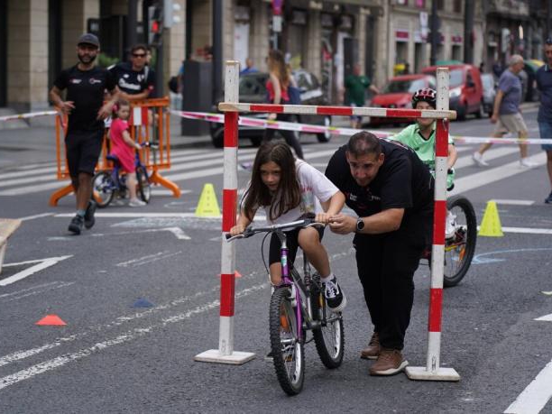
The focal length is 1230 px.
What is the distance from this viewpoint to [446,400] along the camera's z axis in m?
6.04

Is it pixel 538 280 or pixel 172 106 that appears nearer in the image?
pixel 538 280

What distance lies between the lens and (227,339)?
6.74 meters

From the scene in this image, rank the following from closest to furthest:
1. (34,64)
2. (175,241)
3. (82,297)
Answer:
(82,297) → (175,241) → (34,64)

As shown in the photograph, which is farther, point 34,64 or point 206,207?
point 34,64

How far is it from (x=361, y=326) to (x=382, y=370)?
1248mm

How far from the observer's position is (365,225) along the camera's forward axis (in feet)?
20.3

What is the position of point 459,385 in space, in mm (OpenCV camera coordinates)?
(941, 915, 6324)

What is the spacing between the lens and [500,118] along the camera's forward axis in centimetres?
1909

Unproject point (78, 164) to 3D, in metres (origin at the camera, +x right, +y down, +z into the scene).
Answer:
(-1.92, -0.41, 11.97)

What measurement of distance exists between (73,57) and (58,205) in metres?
18.2

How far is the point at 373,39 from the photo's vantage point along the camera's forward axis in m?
53.0

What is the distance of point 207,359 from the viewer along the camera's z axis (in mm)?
6737

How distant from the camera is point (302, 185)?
6376mm

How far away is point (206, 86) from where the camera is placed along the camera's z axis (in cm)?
2756

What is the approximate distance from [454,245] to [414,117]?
9.74ft

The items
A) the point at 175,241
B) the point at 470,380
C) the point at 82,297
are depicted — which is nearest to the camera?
the point at 470,380

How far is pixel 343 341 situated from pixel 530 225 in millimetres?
6344

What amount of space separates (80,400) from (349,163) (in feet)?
5.87

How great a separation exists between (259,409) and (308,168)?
4.26 feet

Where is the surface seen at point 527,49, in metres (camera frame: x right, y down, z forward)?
(16.11, -10.13, 79.18)

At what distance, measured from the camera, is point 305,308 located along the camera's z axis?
634cm

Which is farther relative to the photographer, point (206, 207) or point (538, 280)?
point (206, 207)
